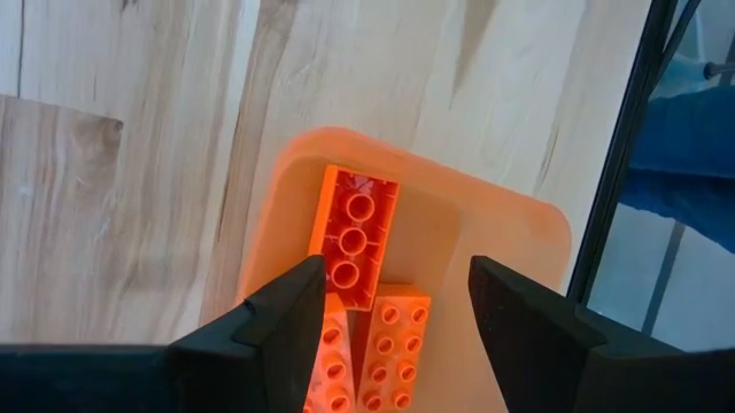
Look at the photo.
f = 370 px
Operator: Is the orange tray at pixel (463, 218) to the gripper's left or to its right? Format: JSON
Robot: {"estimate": "right"}
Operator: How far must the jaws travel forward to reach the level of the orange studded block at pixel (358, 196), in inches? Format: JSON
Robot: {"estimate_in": 2.5}
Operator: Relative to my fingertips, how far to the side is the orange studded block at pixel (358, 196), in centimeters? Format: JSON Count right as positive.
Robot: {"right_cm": -1.5}
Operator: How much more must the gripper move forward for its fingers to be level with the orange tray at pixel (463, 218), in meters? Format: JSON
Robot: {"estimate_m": 0.111}
